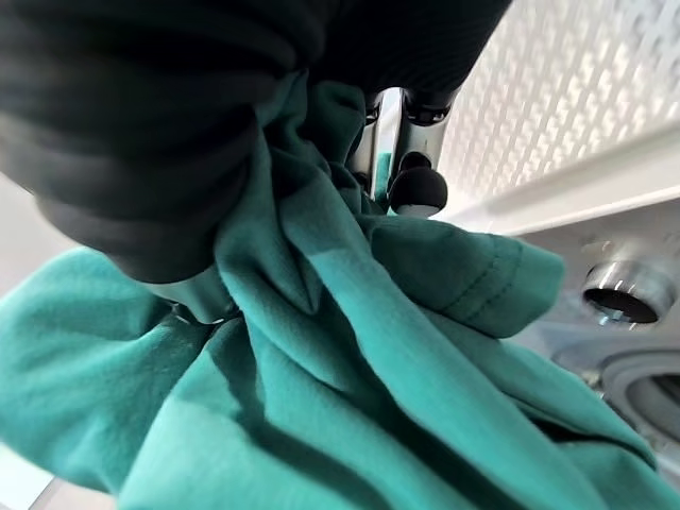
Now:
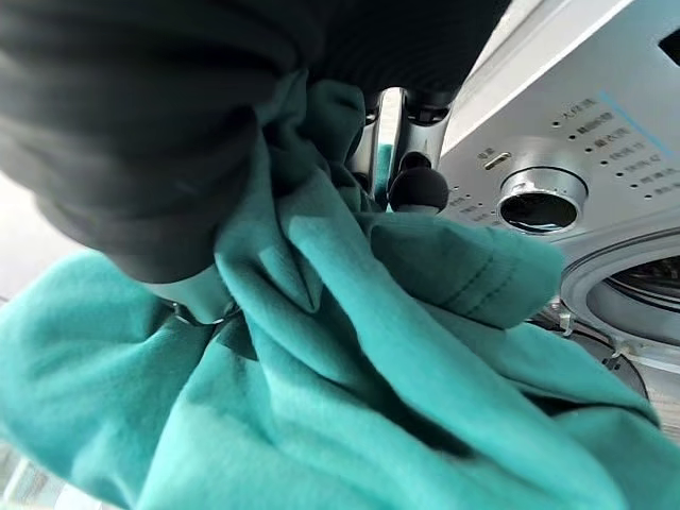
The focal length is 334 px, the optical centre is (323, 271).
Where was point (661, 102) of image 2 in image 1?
out of view
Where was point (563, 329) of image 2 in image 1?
hidden
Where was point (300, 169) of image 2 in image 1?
on the gripper
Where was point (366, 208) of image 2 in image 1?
on the gripper
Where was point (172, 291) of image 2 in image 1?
on the gripper
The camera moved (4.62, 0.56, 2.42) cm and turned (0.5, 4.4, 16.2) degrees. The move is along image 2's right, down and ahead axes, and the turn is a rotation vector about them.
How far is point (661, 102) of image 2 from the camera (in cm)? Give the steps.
Same point in image 1: out of view, so can't triangulate
Depth ≈ 17.3 cm
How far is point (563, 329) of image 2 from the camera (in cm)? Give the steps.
Same point in image 1: hidden, so can't triangulate
Depth ≈ 44.0 cm
